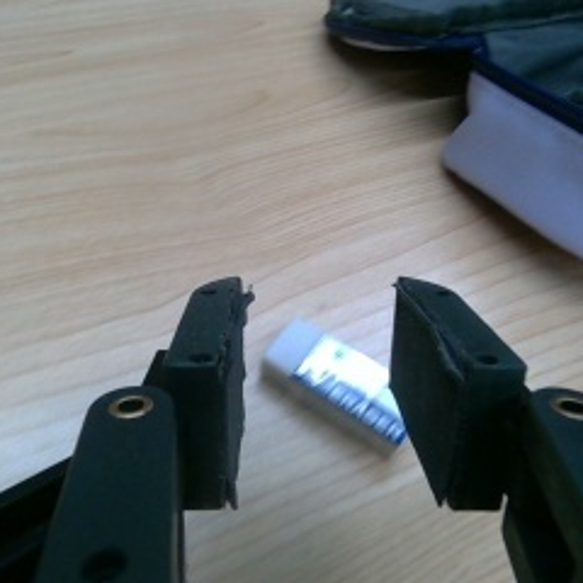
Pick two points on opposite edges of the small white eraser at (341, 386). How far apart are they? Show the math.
True size ≈ 2.0 cm
Edges: (324, 414), (362, 352)
Size in pixels = √((362 - 324)² + (414 - 352)²) = 73 px
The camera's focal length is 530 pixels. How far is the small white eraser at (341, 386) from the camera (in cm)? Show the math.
Depth = focal length · true size / size in pixels = 530 · 2.0 / 73 = 14.5 cm
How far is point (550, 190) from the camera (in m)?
0.166
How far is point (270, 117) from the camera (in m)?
0.225
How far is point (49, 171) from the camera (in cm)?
19.6
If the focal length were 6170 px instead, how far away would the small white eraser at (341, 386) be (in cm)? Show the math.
Depth = focal length · true size / size in pixels = 6170 · 2.0 / 73 = 169.0 cm
